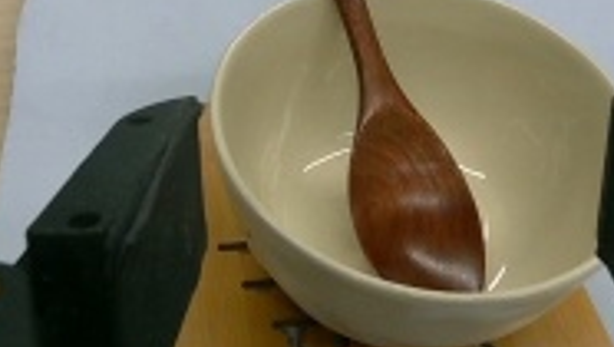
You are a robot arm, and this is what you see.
Camera distance of the brown spoon at column 391, row 147, in cm? Tell me briefly. Answer: Estimated at 21.8 cm.
Of the two, pixel column 457, row 97 and pixel column 123, row 183, which is closest to the camera? Answer in a sentence. Answer: That's pixel column 123, row 183.
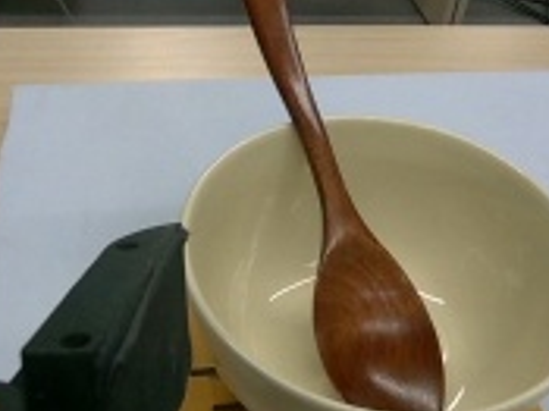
Camera distance of pixel column 23, row 64, in cm? Tell me briefly. Answer: Estimated at 41.5 cm.
Of the two, the spoon at column 340, row 224 and pixel column 478, row 127, which is closest to the camera? Answer in a sentence. Answer: That's the spoon at column 340, row 224.
